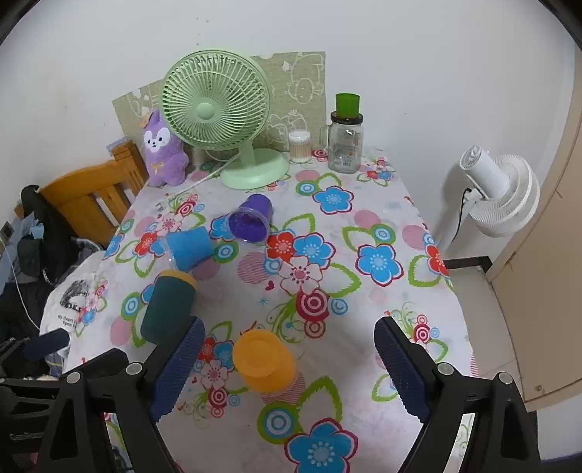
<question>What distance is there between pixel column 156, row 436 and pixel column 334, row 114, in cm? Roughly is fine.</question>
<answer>57 cm</answer>
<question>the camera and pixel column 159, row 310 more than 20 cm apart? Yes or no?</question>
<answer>yes</answer>
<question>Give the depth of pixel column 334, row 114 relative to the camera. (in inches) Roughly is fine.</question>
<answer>19 in</answer>
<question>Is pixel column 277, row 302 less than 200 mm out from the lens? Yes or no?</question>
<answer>no</answer>
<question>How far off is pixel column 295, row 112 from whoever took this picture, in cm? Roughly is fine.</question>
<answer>58 cm</answer>
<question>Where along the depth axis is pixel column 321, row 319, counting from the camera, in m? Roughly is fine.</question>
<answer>0.32 m</answer>
